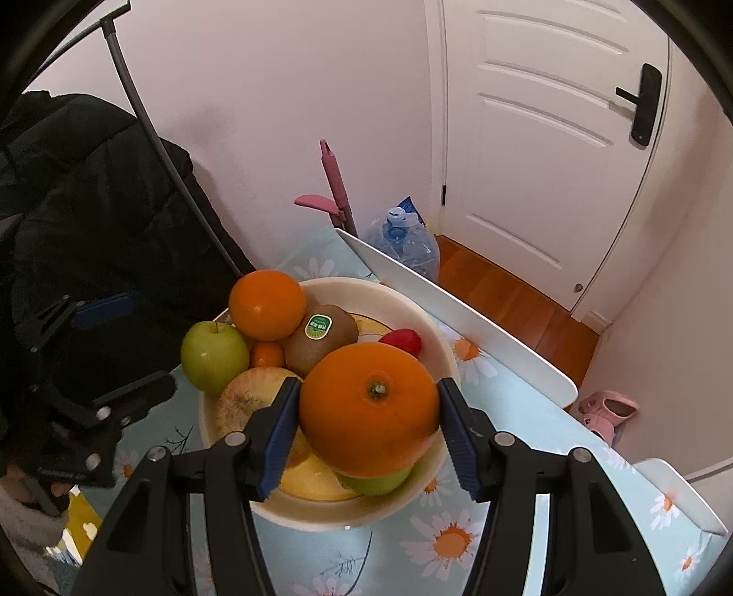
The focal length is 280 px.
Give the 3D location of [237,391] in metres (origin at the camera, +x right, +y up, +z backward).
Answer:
(-0.079, -0.048, -0.153)

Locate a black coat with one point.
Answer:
(92,206)

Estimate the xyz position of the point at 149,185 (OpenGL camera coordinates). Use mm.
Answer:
(-363, 211, -325)

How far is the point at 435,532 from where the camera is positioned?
0.485 ft

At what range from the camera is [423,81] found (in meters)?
0.75

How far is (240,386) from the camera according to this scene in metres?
0.15

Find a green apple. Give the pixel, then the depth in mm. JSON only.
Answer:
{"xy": [214, 358], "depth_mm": 166}

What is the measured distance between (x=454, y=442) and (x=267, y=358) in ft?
0.52

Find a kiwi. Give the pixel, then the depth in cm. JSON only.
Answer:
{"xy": [321, 337], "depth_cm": 20.1}

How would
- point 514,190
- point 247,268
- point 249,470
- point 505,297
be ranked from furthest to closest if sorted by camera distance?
point 505,297 → point 514,190 → point 247,268 → point 249,470

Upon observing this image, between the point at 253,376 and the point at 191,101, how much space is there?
59.3cm

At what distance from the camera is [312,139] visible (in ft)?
2.13

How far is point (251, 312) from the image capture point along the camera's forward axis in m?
0.19

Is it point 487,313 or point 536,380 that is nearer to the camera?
point 536,380

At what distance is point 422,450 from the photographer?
0.10 m

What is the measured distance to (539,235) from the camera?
938mm

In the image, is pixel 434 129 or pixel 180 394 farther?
pixel 434 129

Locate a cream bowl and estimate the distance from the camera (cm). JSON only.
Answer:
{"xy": [426, 321], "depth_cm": 20.8}

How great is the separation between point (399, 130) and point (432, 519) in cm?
104.8

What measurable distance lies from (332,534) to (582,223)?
1.10 m

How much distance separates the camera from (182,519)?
0.159 ft
